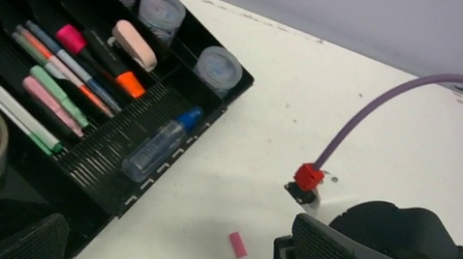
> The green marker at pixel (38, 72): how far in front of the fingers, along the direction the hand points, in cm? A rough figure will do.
27
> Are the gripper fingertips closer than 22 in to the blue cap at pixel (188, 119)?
Yes.
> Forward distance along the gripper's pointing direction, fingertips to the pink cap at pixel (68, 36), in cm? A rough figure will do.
34
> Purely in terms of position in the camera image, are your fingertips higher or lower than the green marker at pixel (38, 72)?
Lower.
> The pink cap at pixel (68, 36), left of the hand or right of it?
left
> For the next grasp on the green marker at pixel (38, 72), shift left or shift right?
left
